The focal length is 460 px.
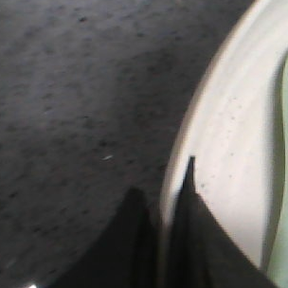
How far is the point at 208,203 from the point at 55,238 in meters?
0.062

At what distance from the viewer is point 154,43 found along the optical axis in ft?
0.658

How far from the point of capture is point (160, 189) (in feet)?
0.642

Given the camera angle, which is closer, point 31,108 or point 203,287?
point 203,287

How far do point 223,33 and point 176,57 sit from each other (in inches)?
1.15

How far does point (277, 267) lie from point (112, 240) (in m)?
0.095

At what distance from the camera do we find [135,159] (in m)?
0.193

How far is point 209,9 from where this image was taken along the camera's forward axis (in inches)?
8.41

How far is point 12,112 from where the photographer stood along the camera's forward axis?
6.87 inches

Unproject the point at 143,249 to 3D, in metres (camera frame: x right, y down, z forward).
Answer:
(0.000, 0.023, 0.104)

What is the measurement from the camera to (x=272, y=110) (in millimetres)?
163

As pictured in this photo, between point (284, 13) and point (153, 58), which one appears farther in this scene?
point (153, 58)

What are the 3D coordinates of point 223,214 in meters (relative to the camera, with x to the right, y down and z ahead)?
(0.026, 0.023, 0.154)

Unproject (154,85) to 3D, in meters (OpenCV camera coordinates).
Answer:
(0.005, -0.025, 0.199)

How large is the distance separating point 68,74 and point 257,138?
3.05 inches

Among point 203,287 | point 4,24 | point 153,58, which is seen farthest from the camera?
point 153,58

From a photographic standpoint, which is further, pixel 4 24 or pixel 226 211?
pixel 4 24

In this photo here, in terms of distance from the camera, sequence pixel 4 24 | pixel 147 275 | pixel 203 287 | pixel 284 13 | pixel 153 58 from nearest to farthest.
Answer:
pixel 203 287
pixel 147 275
pixel 284 13
pixel 4 24
pixel 153 58

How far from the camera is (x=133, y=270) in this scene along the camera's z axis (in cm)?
8.7

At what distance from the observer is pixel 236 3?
22.0 cm

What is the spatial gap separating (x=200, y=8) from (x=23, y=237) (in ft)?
0.409

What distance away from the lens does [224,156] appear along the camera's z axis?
15.3cm

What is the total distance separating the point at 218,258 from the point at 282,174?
90 millimetres
